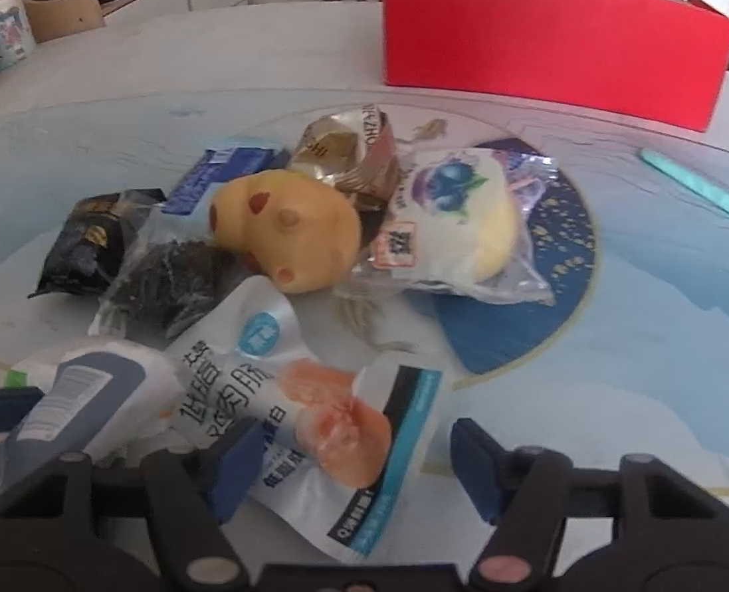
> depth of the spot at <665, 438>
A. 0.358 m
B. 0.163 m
B. 0.163 m
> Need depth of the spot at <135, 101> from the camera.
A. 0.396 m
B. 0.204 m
A. 0.396 m
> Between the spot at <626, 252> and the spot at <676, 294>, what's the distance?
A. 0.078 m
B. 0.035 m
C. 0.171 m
B. 0.035 m
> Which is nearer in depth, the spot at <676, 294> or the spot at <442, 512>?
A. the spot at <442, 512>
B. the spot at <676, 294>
A. the spot at <442, 512>
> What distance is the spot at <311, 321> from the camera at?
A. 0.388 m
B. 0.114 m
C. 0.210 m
C. 0.210 m
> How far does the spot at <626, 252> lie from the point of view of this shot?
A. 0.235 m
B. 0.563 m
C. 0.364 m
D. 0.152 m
A. 0.235 m
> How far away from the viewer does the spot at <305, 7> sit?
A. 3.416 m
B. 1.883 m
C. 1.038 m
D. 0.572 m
D. 0.572 m
